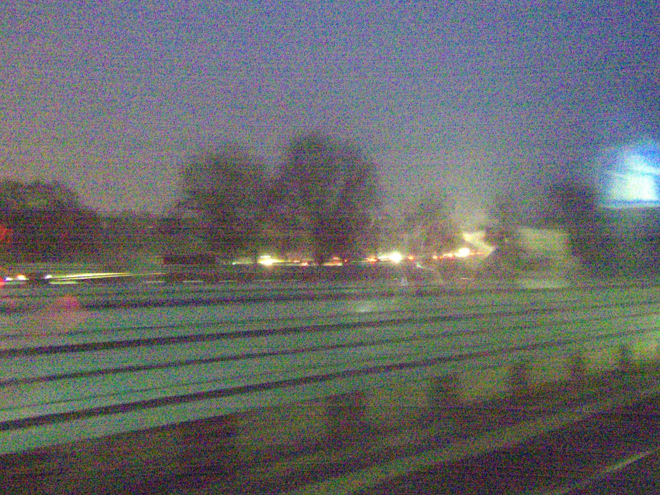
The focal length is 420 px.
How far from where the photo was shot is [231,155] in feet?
99.8

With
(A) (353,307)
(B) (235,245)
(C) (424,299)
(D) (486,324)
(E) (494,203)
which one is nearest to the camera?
(A) (353,307)

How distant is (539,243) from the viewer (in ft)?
12.8

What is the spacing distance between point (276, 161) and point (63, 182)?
3505 centimetres

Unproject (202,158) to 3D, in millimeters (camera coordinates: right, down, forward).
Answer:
(-8393, -5638, 28076)

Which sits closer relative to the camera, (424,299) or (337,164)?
(424,299)

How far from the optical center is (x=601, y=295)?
4574 millimetres

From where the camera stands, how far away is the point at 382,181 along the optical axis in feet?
114

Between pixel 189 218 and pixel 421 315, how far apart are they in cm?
3051

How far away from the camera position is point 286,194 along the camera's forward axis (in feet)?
104

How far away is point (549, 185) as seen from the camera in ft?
12.8

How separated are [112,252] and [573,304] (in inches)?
554

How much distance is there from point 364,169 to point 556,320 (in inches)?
1276

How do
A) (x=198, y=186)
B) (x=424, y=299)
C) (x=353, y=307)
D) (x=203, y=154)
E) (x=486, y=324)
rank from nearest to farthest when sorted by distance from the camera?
1. (x=353, y=307)
2. (x=424, y=299)
3. (x=486, y=324)
4. (x=198, y=186)
5. (x=203, y=154)

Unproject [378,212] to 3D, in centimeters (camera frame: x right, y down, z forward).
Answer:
(418, -284, 3614)

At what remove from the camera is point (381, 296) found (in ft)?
10.0

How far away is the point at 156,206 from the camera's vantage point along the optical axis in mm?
27746

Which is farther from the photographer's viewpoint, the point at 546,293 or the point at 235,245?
the point at 235,245

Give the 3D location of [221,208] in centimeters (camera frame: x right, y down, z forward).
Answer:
(-798, -276, 3135)

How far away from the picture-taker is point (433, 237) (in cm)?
6091

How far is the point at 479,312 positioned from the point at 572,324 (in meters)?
1.38

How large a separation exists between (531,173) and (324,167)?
95.7 ft

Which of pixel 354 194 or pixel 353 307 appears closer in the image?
pixel 353 307
